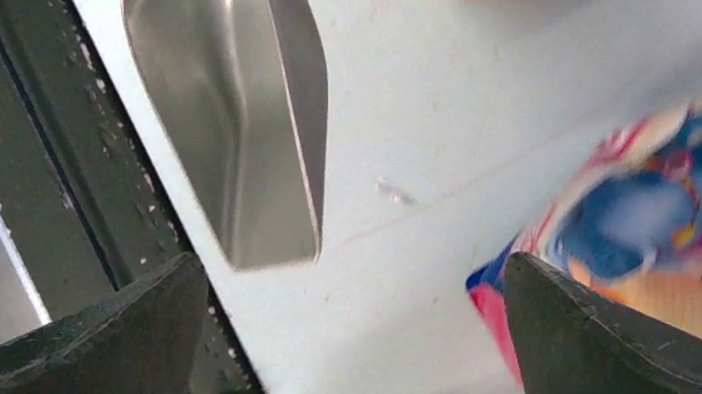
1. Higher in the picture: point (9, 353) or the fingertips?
the fingertips
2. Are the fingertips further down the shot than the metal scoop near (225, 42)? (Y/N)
Y
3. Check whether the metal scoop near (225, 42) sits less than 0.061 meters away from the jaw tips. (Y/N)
N
